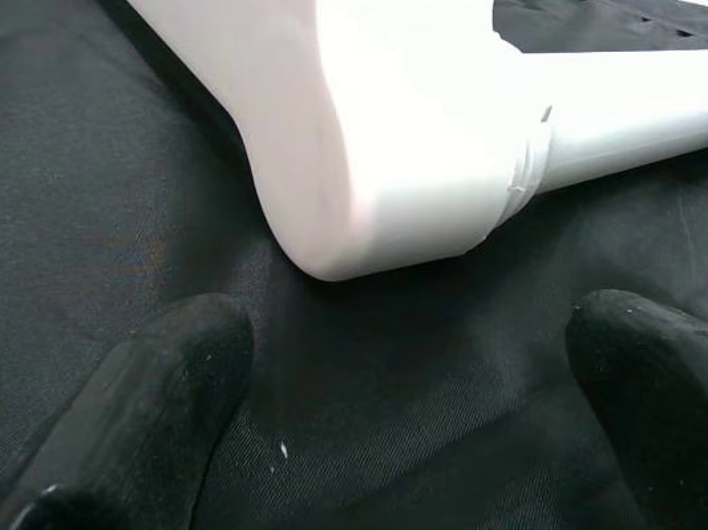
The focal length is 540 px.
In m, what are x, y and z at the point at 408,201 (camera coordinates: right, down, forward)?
(0.010, -0.012, 0.102)

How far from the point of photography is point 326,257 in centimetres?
11.1

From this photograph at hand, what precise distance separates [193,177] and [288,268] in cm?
3.6

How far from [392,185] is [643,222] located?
0.130m

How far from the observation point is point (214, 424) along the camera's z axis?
81 mm

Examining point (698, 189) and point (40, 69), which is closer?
point (40, 69)

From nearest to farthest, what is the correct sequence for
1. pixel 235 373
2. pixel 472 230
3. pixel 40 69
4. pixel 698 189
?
pixel 235 373 < pixel 472 230 < pixel 40 69 < pixel 698 189

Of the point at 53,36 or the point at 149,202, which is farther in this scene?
the point at 53,36

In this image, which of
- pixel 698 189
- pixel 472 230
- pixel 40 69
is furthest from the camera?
pixel 698 189

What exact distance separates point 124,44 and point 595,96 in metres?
0.143

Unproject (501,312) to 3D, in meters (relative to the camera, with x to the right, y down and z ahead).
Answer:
(0.037, 0.012, 0.135)

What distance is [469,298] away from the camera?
136 millimetres

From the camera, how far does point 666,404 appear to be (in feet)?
0.235

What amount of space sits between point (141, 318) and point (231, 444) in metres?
0.031

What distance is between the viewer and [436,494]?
0.330 feet

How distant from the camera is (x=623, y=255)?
0.172 metres

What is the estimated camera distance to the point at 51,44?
0.164 meters

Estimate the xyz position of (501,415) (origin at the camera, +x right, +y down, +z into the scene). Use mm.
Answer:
(31, 32, 114)

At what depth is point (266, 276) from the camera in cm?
12.3

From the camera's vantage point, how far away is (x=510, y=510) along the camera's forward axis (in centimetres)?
10.1

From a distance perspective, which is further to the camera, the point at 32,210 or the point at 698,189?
the point at 698,189

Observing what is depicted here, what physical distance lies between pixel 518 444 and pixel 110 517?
0.266 feet

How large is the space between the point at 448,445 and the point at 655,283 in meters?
0.099
